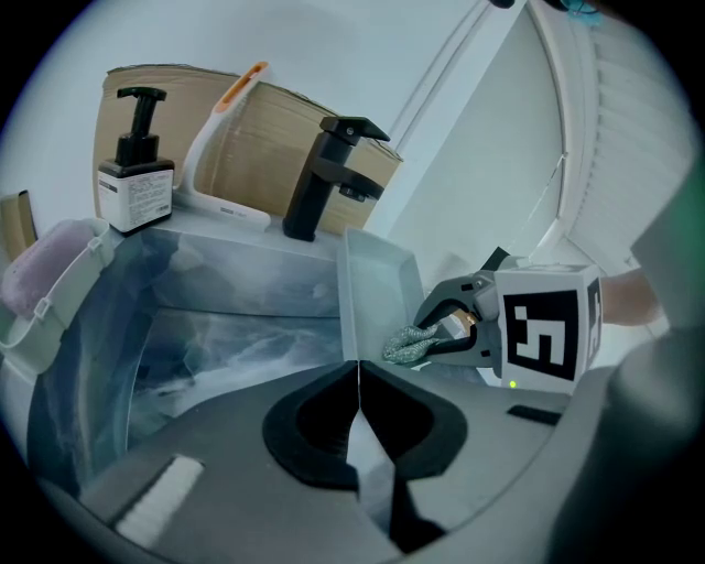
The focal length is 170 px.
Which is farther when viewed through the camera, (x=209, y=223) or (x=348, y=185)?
(x=209, y=223)

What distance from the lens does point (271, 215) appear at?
0.260m

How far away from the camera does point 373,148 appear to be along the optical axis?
26.8cm

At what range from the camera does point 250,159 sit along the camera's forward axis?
0.211 meters

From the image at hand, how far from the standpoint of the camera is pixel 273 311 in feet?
0.856

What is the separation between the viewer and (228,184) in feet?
0.720

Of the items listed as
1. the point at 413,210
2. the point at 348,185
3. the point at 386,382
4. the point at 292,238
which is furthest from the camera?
the point at 413,210

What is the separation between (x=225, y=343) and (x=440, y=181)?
858mm

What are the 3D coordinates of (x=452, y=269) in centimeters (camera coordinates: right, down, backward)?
(70.5, -8.0, -109.3)

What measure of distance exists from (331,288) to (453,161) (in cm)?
74.7

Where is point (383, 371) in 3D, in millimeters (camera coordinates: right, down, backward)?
(18, 53, -89)

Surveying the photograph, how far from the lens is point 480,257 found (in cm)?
116.0

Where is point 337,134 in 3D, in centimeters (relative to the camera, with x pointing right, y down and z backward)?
(-1.9, -17.6, -16.2)

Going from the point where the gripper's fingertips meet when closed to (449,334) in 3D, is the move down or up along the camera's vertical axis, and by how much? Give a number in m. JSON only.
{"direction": "down", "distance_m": 0.032}

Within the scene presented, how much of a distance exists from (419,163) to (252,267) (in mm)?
408

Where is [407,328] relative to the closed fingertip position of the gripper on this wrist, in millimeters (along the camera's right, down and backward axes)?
(60, 8, -92)

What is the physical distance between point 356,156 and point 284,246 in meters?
0.219

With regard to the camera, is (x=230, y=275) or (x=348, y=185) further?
(x=230, y=275)

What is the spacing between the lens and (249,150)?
201mm

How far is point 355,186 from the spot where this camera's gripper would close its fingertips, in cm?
12.6

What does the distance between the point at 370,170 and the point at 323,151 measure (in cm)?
15.4

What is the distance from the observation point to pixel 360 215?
0.357 meters

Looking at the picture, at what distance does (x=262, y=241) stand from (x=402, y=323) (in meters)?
0.245

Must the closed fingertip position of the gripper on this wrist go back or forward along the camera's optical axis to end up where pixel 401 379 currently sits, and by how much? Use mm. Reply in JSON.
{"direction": "back", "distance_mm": 33}

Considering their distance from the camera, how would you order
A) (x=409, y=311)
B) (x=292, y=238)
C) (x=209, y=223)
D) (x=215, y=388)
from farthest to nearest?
1. (x=409, y=311)
2. (x=292, y=238)
3. (x=209, y=223)
4. (x=215, y=388)

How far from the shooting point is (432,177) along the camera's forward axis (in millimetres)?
580

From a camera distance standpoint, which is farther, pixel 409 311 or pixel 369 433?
pixel 409 311
